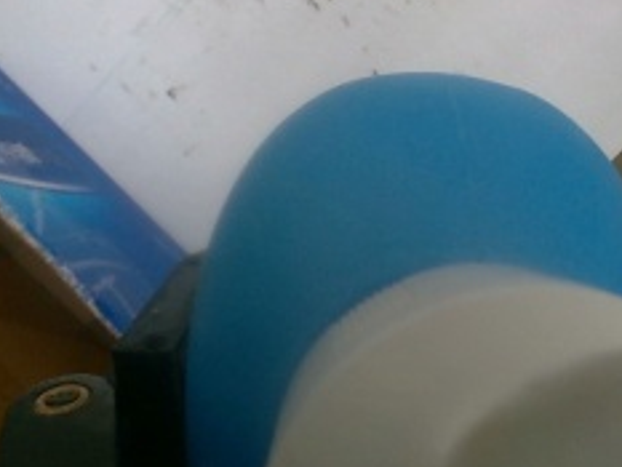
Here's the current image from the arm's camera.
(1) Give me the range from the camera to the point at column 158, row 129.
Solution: 41.9 cm
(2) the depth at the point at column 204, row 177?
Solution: 42.0 cm
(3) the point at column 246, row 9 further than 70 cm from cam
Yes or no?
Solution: No
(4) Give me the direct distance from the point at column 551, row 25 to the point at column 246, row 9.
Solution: 21.4 cm
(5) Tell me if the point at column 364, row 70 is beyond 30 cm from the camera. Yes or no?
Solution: Yes
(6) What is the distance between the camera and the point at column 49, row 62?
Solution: 41.9 cm
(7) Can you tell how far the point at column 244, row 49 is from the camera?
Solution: 41.2 cm
